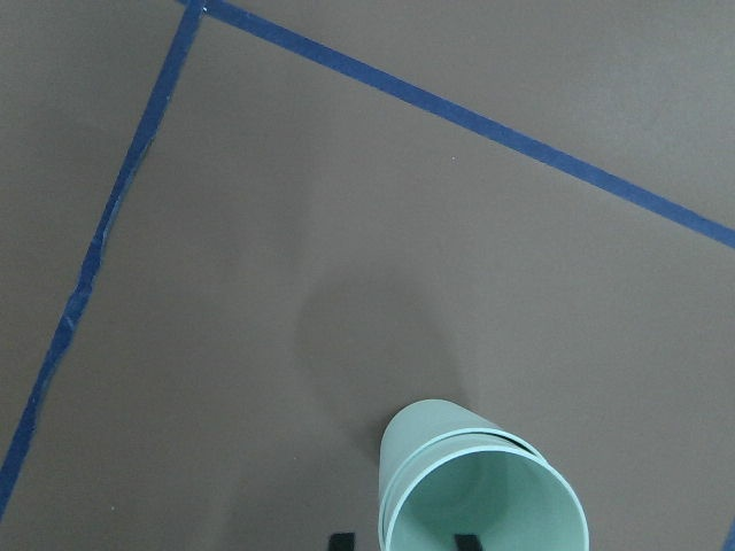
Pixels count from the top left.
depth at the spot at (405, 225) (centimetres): 29.0
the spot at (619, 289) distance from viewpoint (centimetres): 30.2
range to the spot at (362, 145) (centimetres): 28.6
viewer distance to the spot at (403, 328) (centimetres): 29.2
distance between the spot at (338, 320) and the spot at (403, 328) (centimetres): 3.6
